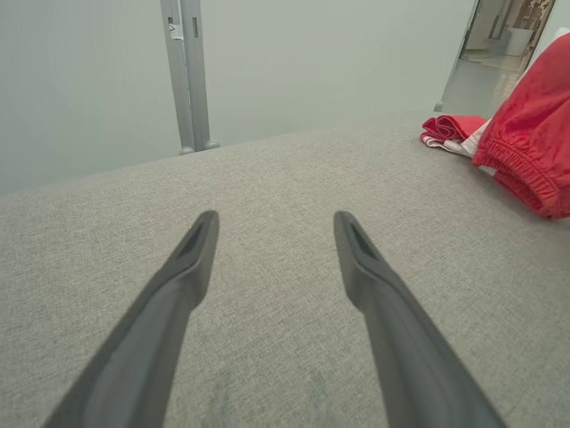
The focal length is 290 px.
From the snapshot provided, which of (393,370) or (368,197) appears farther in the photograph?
(368,197)

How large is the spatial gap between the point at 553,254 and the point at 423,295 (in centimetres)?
15.0

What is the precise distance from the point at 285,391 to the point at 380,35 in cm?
94.3

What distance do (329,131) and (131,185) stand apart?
30.7 centimetres

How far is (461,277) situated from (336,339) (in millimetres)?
115

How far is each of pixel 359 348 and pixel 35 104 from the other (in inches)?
24.12

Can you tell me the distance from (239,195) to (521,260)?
24.8 cm

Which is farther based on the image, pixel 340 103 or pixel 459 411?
pixel 340 103

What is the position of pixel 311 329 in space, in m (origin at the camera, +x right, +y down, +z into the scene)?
(0.016, 0.068, 0.177)

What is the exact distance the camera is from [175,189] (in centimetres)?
28.6

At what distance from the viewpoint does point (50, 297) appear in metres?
0.175

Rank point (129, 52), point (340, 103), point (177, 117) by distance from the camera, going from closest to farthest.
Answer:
point (129, 52) < point (177, 117) < point (340, 103)

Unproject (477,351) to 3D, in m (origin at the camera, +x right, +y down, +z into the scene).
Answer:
(0.115, 0.082, 0.180)

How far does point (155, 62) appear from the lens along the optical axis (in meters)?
0.534

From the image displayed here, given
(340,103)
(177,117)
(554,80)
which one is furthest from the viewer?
(340,103)

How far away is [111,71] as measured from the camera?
0.498 meters

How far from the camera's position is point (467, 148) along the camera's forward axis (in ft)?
1.272

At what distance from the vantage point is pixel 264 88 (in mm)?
709

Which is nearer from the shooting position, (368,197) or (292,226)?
(292,226)

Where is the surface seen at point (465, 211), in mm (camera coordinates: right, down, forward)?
(176, -3, 292)

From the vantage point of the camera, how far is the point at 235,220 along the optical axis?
0.250m

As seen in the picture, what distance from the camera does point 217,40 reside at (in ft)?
1.914

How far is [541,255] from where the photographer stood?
25.5cm
